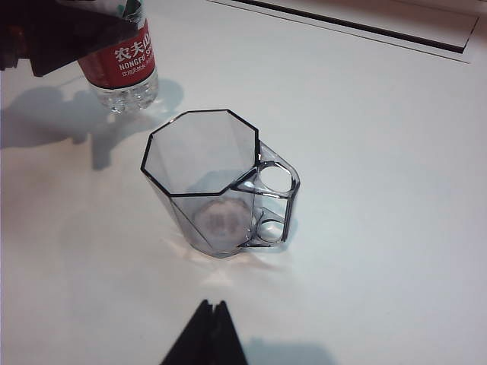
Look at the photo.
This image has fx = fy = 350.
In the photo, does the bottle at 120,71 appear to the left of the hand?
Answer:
Yes.
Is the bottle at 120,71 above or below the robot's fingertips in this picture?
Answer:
Above.
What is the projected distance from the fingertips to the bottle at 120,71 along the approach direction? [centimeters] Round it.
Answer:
Roughly 25 cm.
